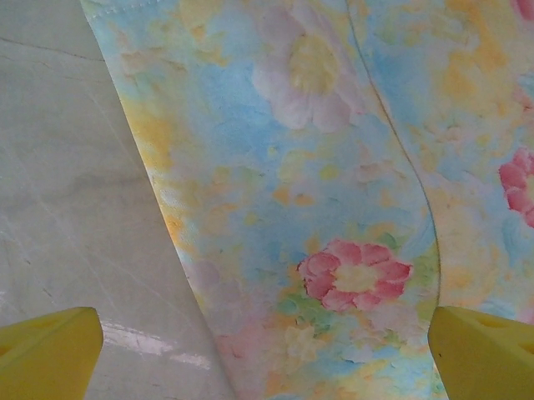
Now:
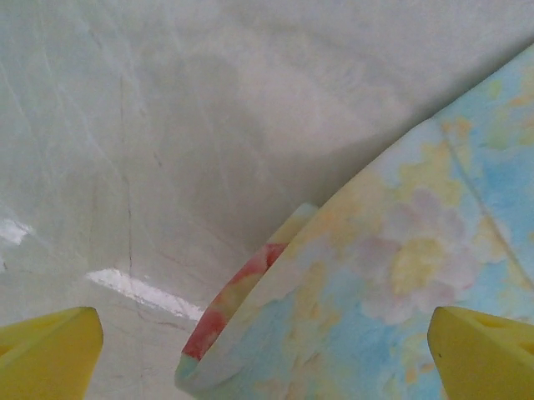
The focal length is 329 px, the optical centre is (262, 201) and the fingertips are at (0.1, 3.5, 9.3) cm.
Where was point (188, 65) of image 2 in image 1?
[57, 221]
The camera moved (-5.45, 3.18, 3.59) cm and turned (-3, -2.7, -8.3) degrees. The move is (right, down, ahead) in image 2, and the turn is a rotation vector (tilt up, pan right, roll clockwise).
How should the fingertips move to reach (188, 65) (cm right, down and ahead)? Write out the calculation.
Same point in image 1: (57, 221)
Lens distortion: small
With the camera's turn undone = (57, 221) rotated by (3, 2.7, 8.3) degrees = (78, 176)
Parallax in y = 176 − 65 = 111 px
Pixels from centre = 176 − 201 = -25 px
Depth = (focal length × move down − pixels from centre × move ahead) / parallax = (329 × 3.18 − (-25) × 3.59) / 111 = (1046.22 − (-89.75)) / 111 = 1135.97 / 111 = 10.2 cm
Right of the camera = (x − centre x) × depth / focal length = (188 − 262) × 10.2 / 329 = -2.3 cm
Down from the camera = (y − centre y) × depth / focal length = (65 − 201) × 10.2 / 329 = -4.2 cm
From the fingertips = (right, down, depth) − fingertips = (-2.3, -4.2, 10.2) − (0.1, 3.5, 9.3) = (-2.4, -7.7, 0.9) cm
Is that point where the fingertips would close? no
